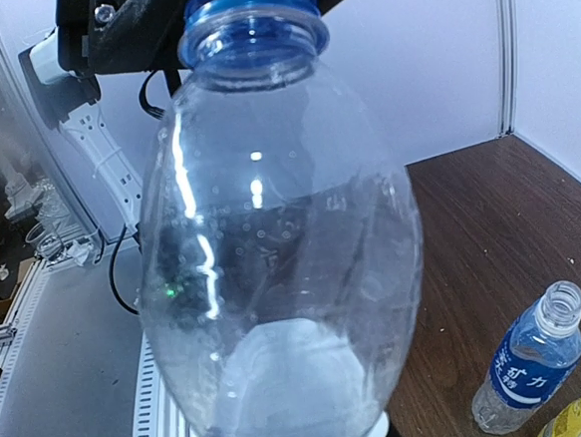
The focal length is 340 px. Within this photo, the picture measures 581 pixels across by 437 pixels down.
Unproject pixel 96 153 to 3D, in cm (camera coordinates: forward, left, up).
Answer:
(39.7, 26.0, 8.7)

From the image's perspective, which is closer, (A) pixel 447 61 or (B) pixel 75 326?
(B) pixel 75 326

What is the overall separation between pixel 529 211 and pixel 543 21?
386mm

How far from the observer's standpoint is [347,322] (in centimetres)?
5.2

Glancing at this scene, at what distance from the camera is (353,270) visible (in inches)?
2.05

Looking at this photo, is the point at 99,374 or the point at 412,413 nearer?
the point at 412,413

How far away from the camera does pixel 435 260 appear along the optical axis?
18.05 inches

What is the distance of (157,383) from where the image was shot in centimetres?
40.5

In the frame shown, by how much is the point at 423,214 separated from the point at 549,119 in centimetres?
38.3

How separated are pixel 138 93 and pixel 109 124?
0.281ft

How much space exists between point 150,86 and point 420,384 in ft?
2.05

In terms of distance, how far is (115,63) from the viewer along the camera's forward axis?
87mm

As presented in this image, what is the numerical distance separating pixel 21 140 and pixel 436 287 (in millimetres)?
1314

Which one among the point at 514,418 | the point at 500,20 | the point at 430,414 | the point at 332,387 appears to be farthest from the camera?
the point at 500,20

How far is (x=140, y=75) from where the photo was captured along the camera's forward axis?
1.758 ft

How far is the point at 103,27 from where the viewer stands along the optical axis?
79 millimetres

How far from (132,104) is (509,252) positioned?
27.15 inches

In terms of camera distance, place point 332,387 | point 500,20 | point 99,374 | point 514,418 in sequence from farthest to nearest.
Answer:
point 500,20
point 99,374
point 514,418
point 332,387

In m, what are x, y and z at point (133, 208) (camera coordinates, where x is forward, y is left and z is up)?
(0.424, 0.213, 0.014)

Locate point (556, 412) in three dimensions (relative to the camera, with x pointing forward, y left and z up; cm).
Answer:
(24.2, -28.5, -20.9)

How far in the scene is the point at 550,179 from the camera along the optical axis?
51.3cm

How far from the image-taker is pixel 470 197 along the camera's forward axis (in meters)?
0.54

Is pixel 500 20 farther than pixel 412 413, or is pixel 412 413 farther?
pixel 500 20
